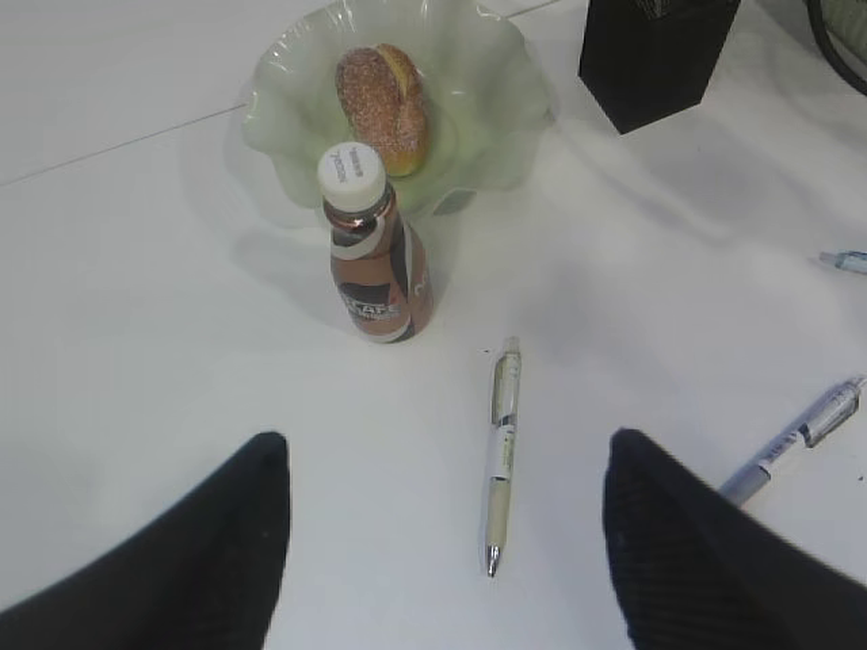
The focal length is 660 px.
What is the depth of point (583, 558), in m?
0.387
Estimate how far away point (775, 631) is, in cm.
6.4
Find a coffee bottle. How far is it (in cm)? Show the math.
Pixel: (377, 253)
Edge pixels: (330, 249), (414, 234)
Size in the image = √((414 − 330)² + (249 − 234)²) = 85 px
Physical size ≈ 4.8 cm
Distance from the camera = focal length × physical size / size in the image = 660 × 4.8 / 85 = 37.3 cm
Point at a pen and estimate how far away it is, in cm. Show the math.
Pixel: (507, 373)
Edge pixels: (491, 576), (509, 338)
Size in the image = √((509 − 491)² + (576 − 338)²) = 239 px
Physical size ≈ 14.8 cm
Distance from the camera = focal length × physical size / size in the image = 660 × 14.8 / 239 = 40.9 cm
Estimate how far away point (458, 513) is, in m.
0.402
